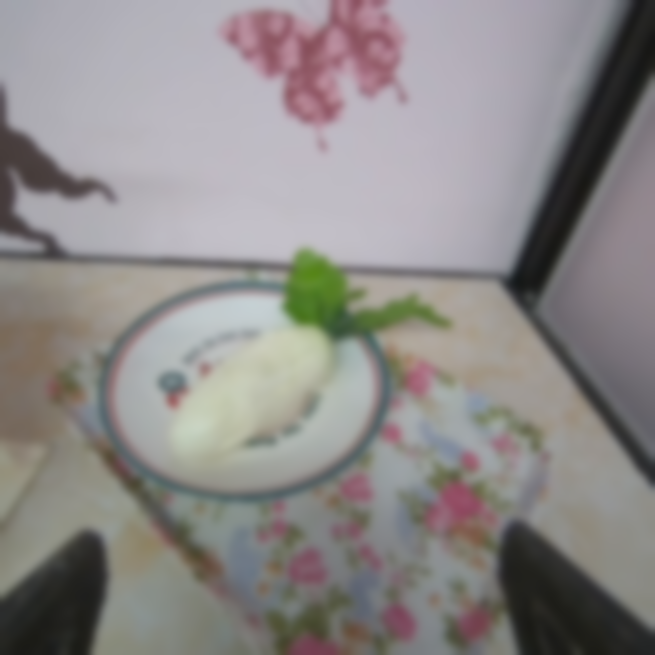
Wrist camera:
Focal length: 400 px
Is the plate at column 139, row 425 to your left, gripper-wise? yes
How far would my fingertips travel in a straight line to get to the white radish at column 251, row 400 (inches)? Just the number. 6.1
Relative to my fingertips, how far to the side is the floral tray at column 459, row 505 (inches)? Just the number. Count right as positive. 3.8
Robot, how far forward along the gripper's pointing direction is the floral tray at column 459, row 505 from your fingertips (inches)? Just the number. 4.6
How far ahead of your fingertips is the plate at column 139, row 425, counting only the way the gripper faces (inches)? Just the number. 5.6
